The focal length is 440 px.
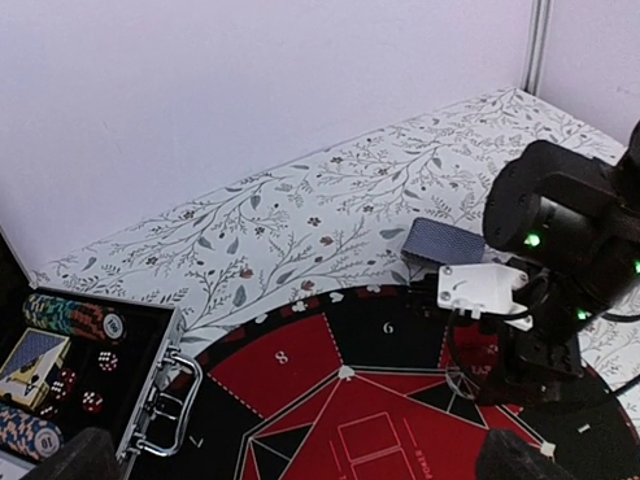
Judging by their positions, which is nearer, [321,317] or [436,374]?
[436,374]

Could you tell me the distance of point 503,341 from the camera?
0.31 m

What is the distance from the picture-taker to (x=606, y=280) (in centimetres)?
23.8

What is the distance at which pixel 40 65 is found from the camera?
0.39 m

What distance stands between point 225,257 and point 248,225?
0.06m

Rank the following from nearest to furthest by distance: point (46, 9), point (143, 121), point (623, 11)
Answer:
point (46, 9) → point (143, 121) → point (623, 11)

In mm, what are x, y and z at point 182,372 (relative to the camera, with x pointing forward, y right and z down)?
(406, -134, 131)

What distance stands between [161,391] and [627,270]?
0.40 m

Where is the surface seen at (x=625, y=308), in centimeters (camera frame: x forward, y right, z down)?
(43.2, 35.8, 8.0)

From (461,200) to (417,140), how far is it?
0.539ft

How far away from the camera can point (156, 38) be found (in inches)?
17.78

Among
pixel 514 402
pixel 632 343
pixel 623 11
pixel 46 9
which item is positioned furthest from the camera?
pixel 623 11

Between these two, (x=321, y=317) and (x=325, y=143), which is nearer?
(x=321, y=317)

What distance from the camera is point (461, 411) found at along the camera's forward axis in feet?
1.20

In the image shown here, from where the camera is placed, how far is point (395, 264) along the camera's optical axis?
1.659 feet

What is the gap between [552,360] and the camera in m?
0.29

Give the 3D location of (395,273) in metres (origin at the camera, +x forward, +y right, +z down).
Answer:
(0.495, 0.085, 0.037)

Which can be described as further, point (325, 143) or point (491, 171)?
point (325, 143)

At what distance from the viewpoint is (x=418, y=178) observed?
0.62m

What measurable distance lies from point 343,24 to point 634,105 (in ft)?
1.94

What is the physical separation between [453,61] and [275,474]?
0.71m

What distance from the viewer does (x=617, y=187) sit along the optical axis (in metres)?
0.22

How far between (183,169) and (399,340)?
0.36 meters
